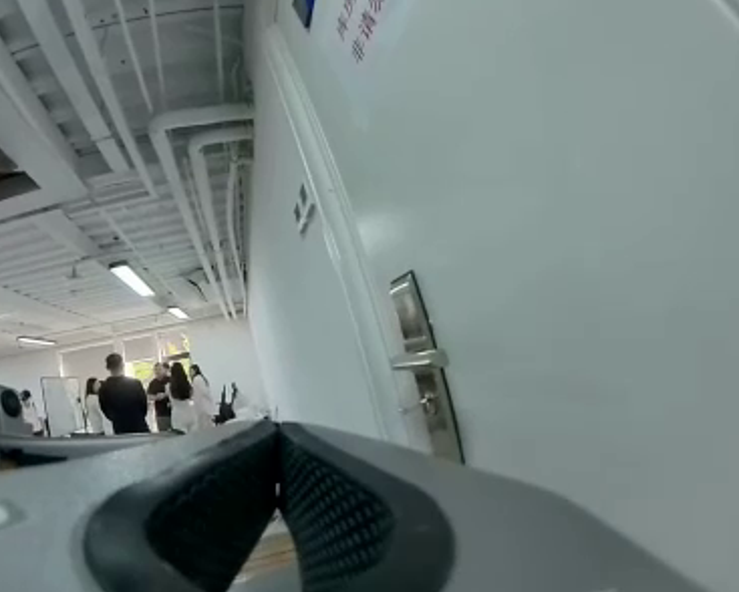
> depth of point 232,9
About 84.4 centimeters
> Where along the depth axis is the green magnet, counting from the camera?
No green magnet in view
> Locate the lock plate and estimate the distance from the camera (centimetres).
423,363, 47.4 centimeters
